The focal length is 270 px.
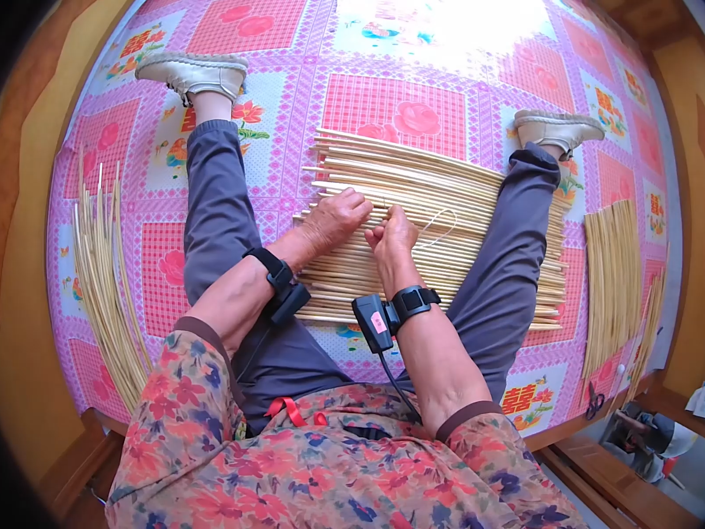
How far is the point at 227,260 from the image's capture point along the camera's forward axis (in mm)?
357

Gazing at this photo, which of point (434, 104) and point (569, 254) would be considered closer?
point (434, 104)

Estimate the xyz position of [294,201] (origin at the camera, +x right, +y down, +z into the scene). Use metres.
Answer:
(-0.106, -0.113, 0.472)

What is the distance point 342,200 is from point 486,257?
271 millimetres

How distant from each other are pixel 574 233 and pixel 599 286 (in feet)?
0.61

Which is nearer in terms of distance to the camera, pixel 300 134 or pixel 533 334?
pixel 300 134

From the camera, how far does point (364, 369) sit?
0.50m

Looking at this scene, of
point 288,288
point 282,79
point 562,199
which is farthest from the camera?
point 562,199

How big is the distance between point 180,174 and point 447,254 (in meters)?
0.56

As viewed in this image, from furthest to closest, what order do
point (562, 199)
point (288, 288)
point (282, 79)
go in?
point (562, 199) > point (282, 79) > point (288, 288)

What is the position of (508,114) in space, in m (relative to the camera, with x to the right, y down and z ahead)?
(0.346, -0.344, 0.472)

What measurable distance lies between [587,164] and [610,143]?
21.1 cm

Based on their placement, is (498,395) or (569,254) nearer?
(498,395)

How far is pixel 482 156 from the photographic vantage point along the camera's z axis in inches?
18.96

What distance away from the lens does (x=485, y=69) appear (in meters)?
0.46

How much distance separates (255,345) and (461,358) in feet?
0.93

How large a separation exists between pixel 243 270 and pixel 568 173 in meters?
0.74

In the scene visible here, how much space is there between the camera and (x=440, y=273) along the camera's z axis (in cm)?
49.1

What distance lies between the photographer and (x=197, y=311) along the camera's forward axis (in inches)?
9.99

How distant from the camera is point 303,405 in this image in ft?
1.21

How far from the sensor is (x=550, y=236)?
491 mm

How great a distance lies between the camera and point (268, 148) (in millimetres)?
455

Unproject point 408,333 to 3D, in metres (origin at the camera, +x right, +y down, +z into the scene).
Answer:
(0.065, 0.080, 0.305)
